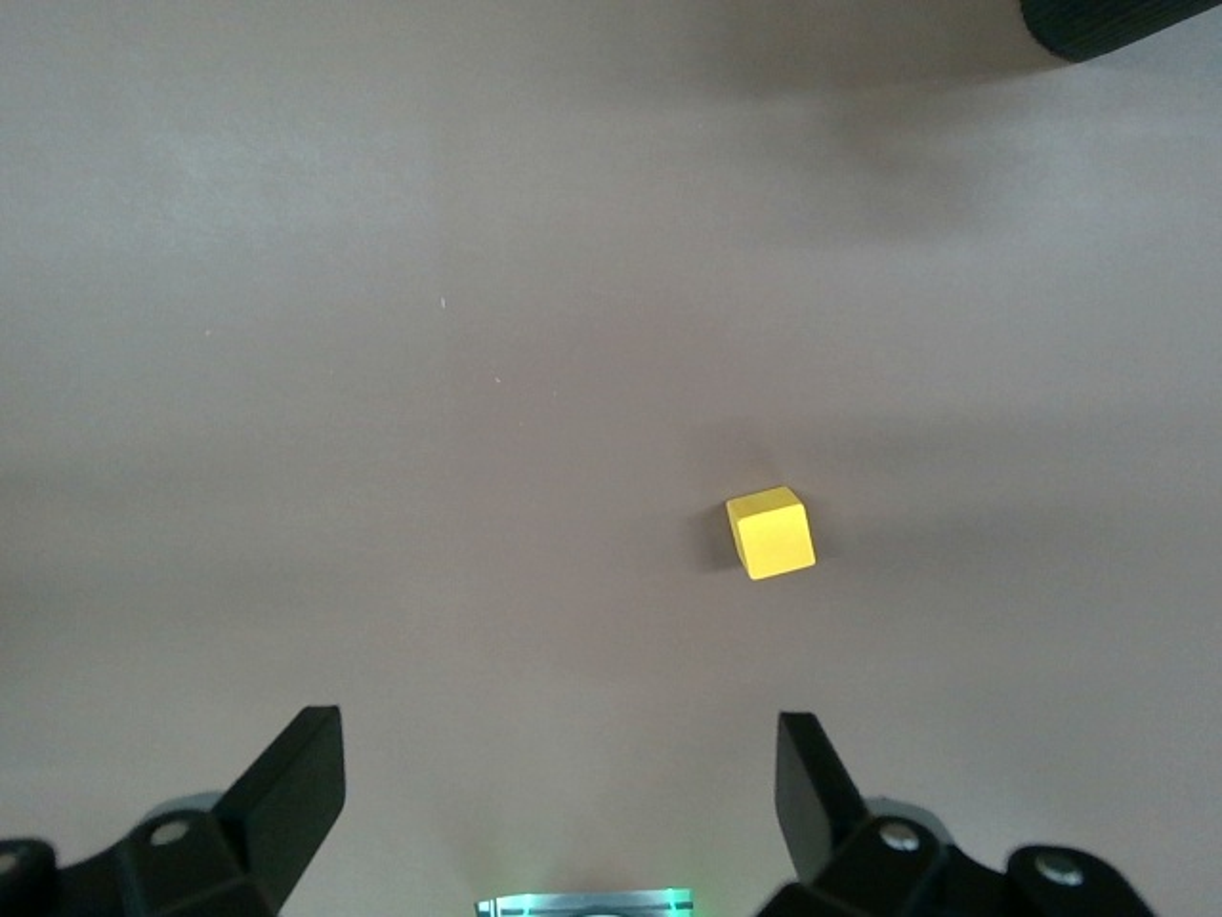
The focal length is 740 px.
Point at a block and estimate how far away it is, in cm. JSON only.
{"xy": [770, 532], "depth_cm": 52.9}
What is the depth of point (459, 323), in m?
0.533
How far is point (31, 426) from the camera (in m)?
0.544
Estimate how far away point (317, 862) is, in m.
0.643
